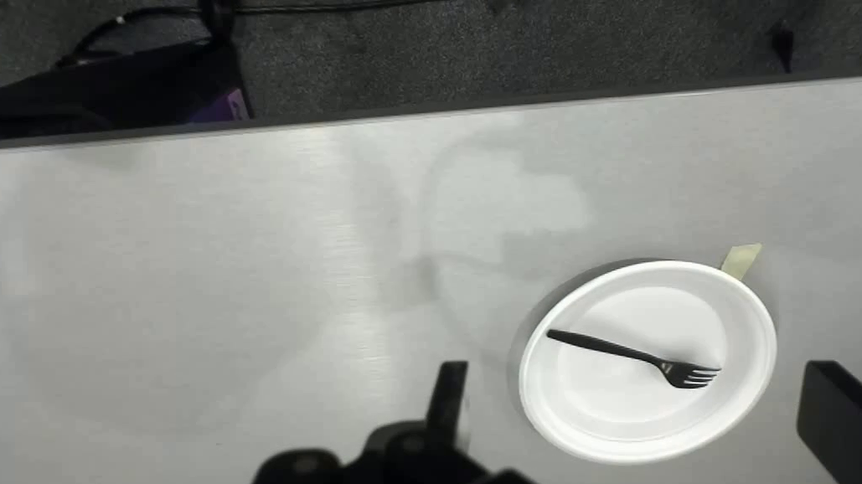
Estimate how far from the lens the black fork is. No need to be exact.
0.53 m
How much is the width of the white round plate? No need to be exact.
0.22 m
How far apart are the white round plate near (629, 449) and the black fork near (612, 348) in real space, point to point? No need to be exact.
0.13 m
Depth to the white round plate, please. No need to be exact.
0.60 m
